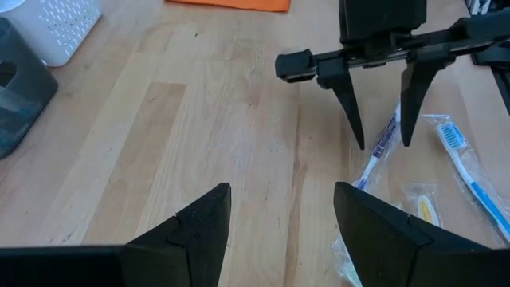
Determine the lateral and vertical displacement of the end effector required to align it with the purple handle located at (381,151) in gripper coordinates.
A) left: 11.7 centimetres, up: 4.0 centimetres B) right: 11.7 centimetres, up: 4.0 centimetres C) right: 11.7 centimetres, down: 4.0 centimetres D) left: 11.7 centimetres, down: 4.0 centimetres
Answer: C
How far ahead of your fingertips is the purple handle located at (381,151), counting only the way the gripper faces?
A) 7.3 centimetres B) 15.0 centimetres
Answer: B
